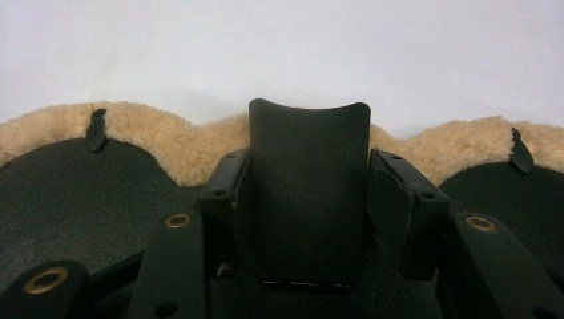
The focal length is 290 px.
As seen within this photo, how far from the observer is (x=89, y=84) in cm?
16.8

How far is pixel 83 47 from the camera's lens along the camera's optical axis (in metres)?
0.181

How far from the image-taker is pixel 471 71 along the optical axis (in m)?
0.174

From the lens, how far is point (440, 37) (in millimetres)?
186

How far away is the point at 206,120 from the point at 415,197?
0.117 m

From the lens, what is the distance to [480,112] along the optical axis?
0.162 m

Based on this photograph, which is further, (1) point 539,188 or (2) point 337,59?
(2) point 337,59

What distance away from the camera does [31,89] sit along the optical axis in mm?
166

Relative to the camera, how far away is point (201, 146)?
0.127 metres

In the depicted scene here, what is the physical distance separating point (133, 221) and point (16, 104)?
4.69 inches

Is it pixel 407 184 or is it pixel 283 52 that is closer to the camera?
pixel 407 184

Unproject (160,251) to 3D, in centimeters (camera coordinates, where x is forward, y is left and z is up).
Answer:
(6.1, 2.5, -1.9)

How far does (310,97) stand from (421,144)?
0.068 m

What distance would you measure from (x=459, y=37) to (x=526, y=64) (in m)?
0.042

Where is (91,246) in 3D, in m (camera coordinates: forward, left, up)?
(0.104, 0.069, -0.031)

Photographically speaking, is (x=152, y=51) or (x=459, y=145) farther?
(x=152, y=51)

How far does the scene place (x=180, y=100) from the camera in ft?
0.534

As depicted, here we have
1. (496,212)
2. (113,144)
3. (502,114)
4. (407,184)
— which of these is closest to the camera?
(407,184)

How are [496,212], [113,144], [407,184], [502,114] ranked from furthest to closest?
[502,114] > [113,144] > [496,212] > [407,184]

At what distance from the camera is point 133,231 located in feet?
0.352

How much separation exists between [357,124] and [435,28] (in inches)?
5.26

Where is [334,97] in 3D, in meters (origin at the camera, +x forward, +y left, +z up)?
(0.165, -0.031, 0.036)

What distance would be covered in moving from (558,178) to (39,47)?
277 mm
